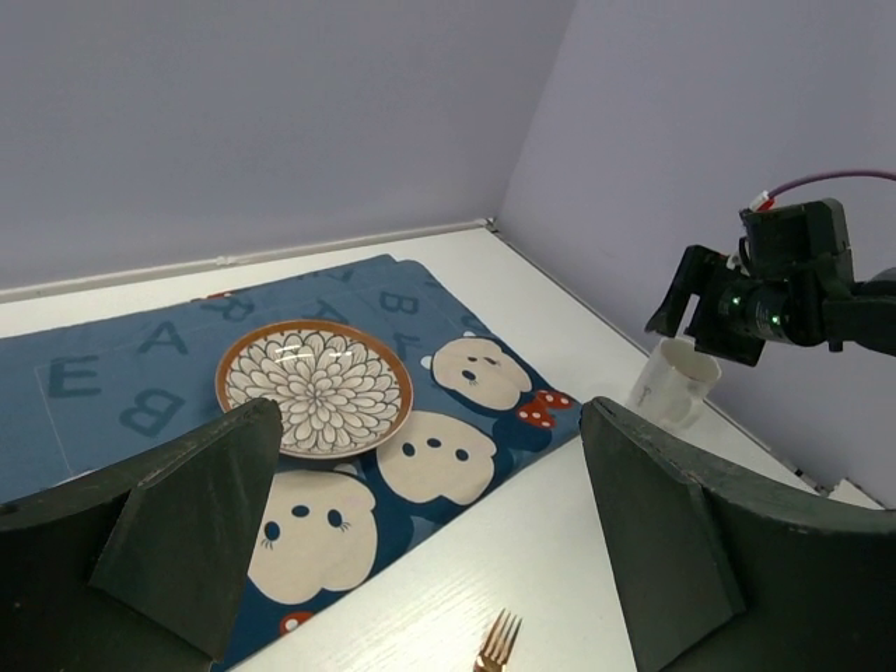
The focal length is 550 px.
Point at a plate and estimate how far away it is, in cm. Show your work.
Position in the image: (340, 388)
Endpoints: (216, 389), (412, 389)
Span in the image = 412 − 216 = 196 px
Physical span ≈ 20.4 cm
Distance from the camera = focal length × physical span ÷ span in the image = 550 × 20.4 ÷ 196 = 57.2 cm
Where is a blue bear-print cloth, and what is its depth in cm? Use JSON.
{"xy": [94, 392], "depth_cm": 53.5}
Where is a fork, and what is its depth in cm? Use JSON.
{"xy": [496, 650], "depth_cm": 45.4}
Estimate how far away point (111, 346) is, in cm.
58.6
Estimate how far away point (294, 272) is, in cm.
78.5
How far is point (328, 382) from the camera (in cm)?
62.5
